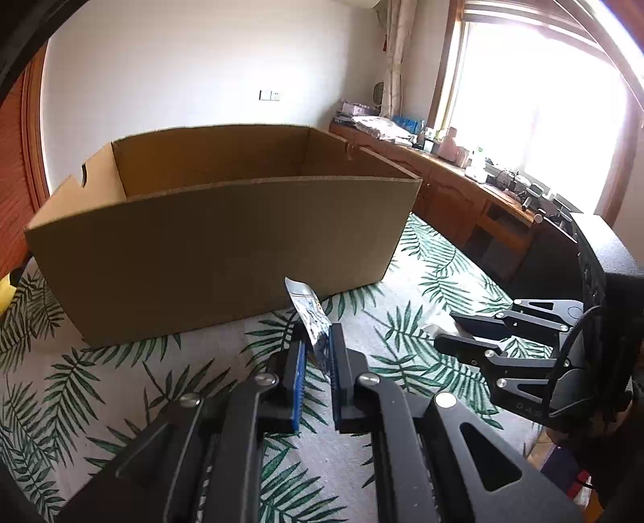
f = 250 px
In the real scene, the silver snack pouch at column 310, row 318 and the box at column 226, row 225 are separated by 0.073 m, point to point.
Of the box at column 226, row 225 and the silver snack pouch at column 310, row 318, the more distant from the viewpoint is the box.
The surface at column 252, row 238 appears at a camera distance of 0.152 m.
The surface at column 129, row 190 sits 0.261 m from the camera.
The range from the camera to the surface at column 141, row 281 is 0.128 m.
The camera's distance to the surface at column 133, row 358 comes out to 0.147 m.
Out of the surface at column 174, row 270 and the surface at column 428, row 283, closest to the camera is the surface at column 174, row 270.
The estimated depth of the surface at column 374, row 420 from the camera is 0.066 m.
